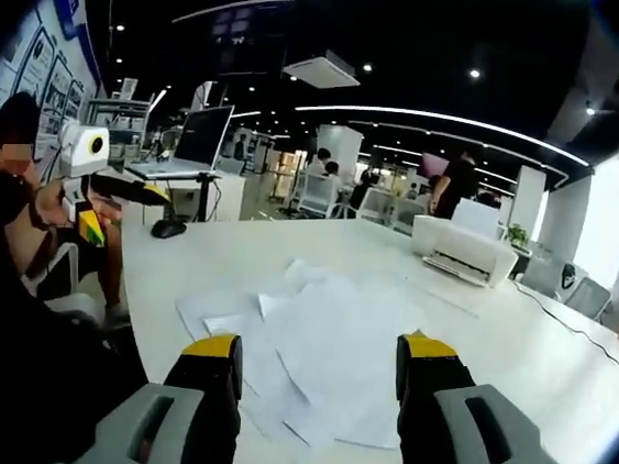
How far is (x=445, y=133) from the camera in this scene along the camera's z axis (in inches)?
164.99

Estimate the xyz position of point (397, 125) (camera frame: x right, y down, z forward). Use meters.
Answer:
(1.999, -2.449, 4.649)

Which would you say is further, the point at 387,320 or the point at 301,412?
the point at 387,320

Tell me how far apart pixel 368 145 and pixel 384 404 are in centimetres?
577.9

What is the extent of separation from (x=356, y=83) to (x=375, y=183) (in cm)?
159.9

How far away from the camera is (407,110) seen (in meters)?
3.68

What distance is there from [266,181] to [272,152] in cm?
70.6

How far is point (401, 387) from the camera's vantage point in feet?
0.23

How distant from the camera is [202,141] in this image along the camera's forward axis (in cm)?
74.5

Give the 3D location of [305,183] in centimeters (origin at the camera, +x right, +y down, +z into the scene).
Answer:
(-6.4, -69.2, 322.7)

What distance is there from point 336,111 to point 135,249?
543.1 centimetres

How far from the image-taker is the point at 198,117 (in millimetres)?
782

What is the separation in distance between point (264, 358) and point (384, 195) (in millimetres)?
2901

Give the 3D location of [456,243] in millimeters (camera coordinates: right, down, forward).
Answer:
(523, 41, 704)

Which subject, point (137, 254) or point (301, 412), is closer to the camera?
point (301, 412)

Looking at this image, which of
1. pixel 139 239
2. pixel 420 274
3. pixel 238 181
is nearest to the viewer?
pixel 139 239

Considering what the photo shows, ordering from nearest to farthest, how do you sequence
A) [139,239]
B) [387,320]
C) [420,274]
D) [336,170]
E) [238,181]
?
[387,320]
[139,239]
[420,274]
[238,181]
[336,170]

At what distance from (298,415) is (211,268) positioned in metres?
0.31

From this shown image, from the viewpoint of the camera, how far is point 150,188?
0.30 meters

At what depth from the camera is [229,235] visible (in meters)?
0.60

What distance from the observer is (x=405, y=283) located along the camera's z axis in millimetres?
530

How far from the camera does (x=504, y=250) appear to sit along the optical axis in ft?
1.84

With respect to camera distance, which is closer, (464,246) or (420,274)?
(420,274)
